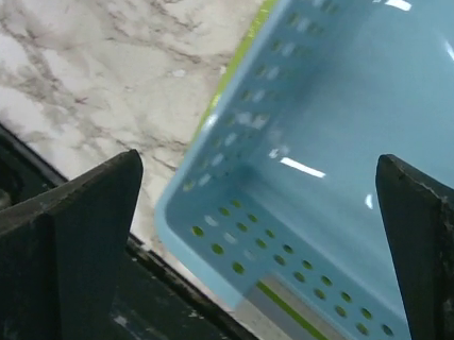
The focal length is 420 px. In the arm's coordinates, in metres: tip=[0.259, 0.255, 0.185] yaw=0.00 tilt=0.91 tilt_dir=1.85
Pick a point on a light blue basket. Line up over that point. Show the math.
Light blue basket: at (435, 35)
Going straight down, the gripper lands at: (341, 134)
Offset right in the picture ~ 0.064 m
Offset up in the picture ~ 0.066 m
Picture right, in the arm's axes = (cos(yaw), sin(yaw)) = (cos(0.00), sin(0.00)) = (1.000, 0.000)
Picture up, in the arm's axes = (-sin(yaw), cos(yaw)) = (0.000, 1.000)
Move = offset right * picture right + offset up * picture up = 0.064 * (1.000, 0.000) + 0.066 * (0.000, 1.000) = (0.064, 0.066) m
Goal = tip + move = (0.259, 0.255) + (0.064, 0.066) = (0.323, 0.321) m
Distance to move = sqrt(0.064**2 + 0.066**2) = 0.092 m
Lined up before the move (within 0.02 m)? 0.092 >= 0.02, so no
